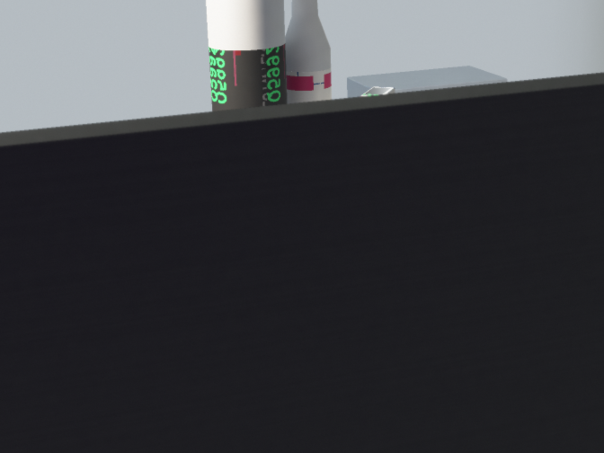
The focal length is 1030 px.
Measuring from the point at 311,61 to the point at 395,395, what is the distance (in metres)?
0.853

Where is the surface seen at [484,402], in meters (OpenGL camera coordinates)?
(0.075, -0.072, -0.426)

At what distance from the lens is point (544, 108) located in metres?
0.393

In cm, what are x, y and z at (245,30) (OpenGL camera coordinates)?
(-6.2, 21.6, -113.6)

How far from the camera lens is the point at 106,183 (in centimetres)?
34.8

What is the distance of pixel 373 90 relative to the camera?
1239 millimetres

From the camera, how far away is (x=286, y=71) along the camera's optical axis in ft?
3.920

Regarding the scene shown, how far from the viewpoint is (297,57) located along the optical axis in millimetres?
1223

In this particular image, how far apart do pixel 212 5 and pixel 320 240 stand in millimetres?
811

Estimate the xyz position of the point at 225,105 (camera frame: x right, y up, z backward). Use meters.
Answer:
(-0.087, 0.137, -1.172)

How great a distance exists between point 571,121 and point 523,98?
0.024m

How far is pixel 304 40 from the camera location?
1.219 meters

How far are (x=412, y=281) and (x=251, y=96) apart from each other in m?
0.787

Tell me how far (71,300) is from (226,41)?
82.2 cm

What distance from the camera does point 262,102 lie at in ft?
3.824

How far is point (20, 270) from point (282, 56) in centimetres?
85.4

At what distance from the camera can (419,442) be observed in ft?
1.385

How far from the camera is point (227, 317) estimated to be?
1.239 feet
